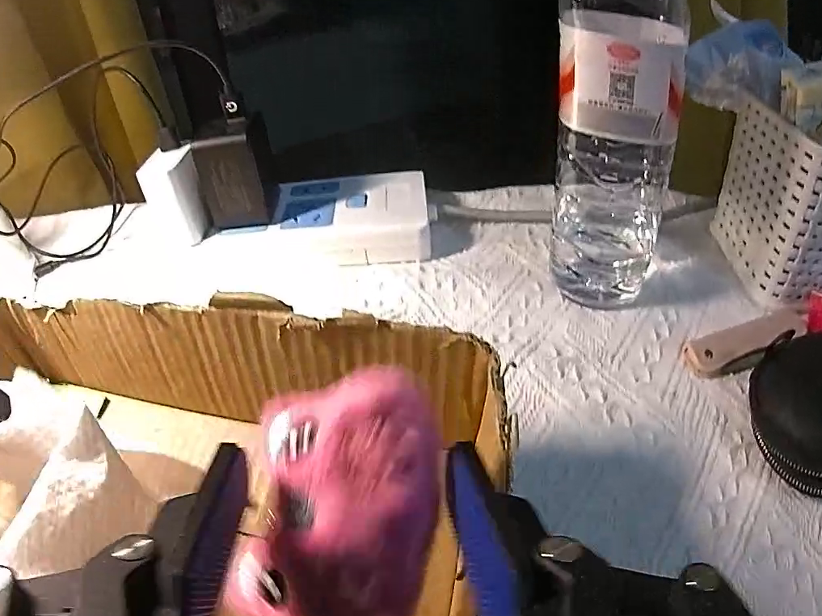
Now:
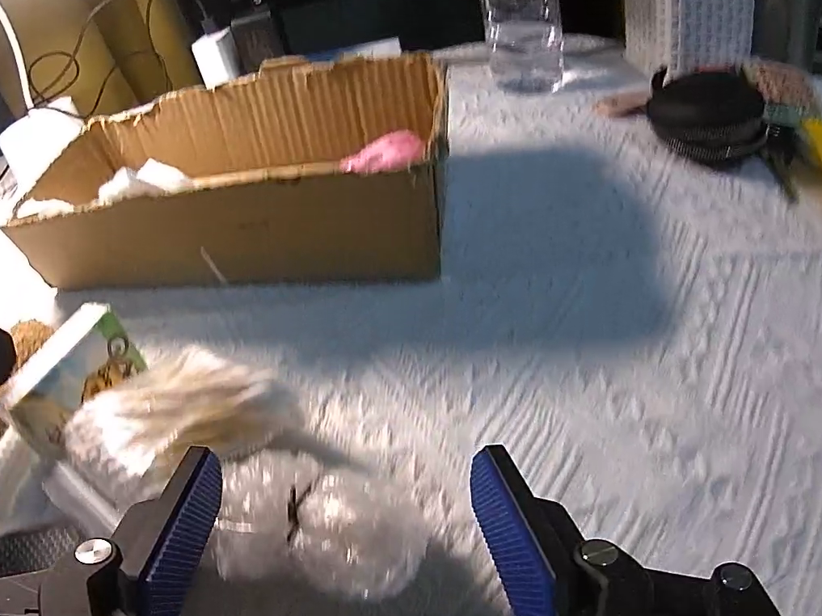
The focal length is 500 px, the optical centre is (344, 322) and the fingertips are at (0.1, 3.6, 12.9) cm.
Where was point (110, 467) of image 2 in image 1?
out of view
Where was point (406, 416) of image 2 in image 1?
out of view
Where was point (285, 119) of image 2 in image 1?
[246, 368]
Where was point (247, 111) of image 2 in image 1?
[191, 346]
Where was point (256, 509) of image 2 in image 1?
out of view
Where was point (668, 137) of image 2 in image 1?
[770, 444]
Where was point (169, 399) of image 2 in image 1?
out of view
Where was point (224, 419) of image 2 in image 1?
out of view
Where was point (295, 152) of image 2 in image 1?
[260, 408]
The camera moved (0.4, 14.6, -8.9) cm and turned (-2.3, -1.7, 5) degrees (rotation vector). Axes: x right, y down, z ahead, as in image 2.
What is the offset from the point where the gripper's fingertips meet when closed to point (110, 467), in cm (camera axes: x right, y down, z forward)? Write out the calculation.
Same point in image 1: out of view, so can't triangulate
Depth by eye: about 13.7 cm
Right of the camera: about -7.2 cm
Down from the camera: about 4.5 cm
Offset = (right, down, depth) - fingertips = (-7.2, 4.5, 13.7) - (0.1, 3.6, 12.9) = (-7.3, 0.9, 0.8) cm
Between the fingers? no
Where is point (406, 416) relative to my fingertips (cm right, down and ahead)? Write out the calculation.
Same point in image 1: out of view, so can't triangulate
Depth by eye: about 18.3 cm
Right of the camera = (x - centre x) * depth / focal length = (406 - 344) * 18.3 / 500 = 2.3 cm
Down from the camera = (y - centre y) * depth / focal length = (416 - 322) * 18.3 / 500 = 3.4 cm
Offset = (right, down, depth) - fingertips = (2.3, 3.4, 18.3) - (0.1, 3.6, 12.9) = (2.2, -0.2, 5.4) cm
Between the fingers? no
